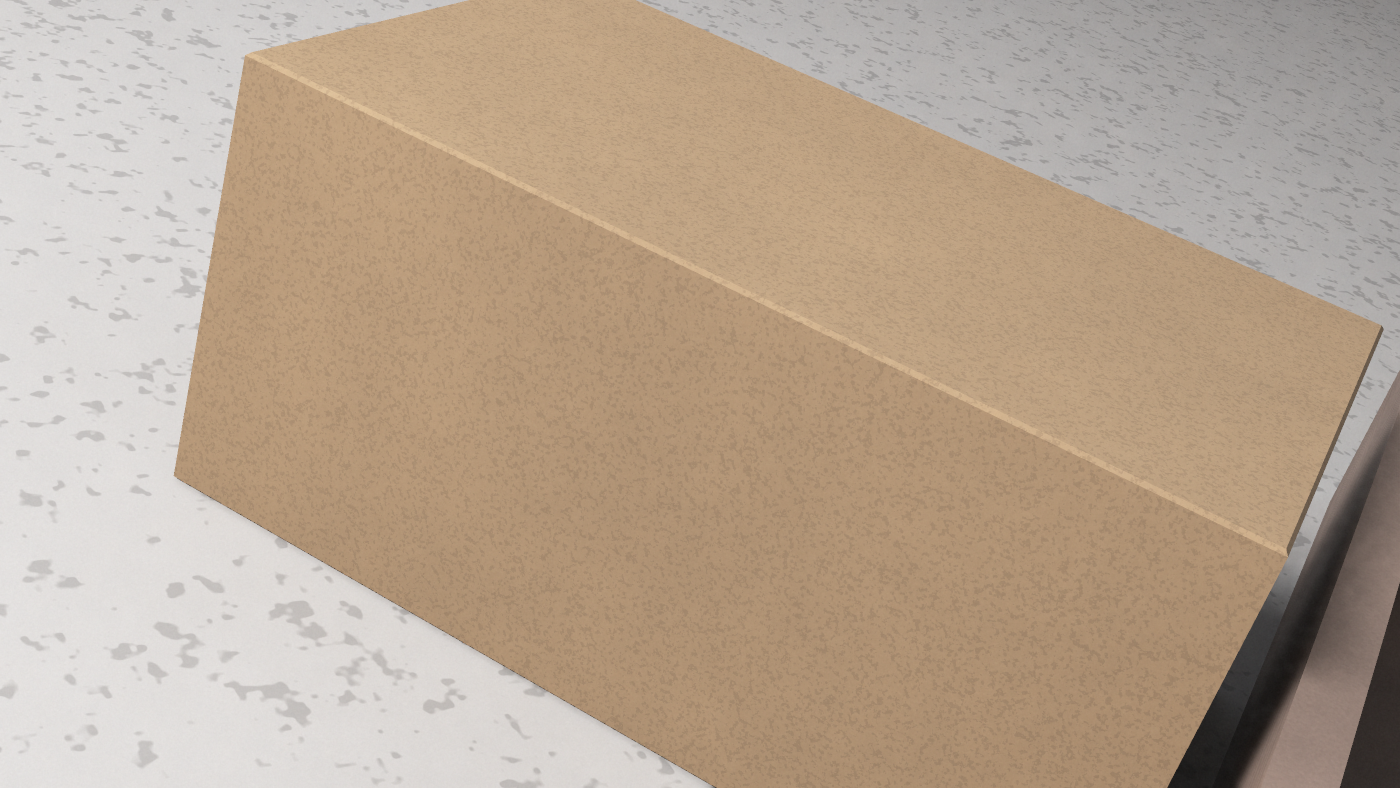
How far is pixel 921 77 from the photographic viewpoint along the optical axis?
0.803 m

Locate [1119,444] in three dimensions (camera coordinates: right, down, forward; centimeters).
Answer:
(6.9, 0.8, 29.8)

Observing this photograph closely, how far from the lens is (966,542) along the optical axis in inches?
12.01

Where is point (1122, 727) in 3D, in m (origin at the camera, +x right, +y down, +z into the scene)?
(0.071, 0.056, 0.303)

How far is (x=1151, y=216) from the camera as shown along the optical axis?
72.4cm

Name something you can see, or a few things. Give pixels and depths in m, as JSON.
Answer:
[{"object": "box", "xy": [750, 402], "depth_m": 0.315}]

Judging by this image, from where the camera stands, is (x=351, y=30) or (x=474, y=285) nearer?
(x=474, y=285)

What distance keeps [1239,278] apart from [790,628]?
0.133m

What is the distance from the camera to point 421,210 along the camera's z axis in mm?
333

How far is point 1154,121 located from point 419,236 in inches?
23.06

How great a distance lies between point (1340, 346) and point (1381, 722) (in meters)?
0.113

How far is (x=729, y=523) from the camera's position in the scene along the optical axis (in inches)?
12.80

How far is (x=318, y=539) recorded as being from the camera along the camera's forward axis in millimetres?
371

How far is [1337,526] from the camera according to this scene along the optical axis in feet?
1.383

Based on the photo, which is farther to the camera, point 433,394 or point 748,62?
point 748,62

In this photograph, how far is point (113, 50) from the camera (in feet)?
1.887

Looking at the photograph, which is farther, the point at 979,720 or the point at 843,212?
the point at 843,212

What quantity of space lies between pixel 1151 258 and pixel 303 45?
0.588 feet
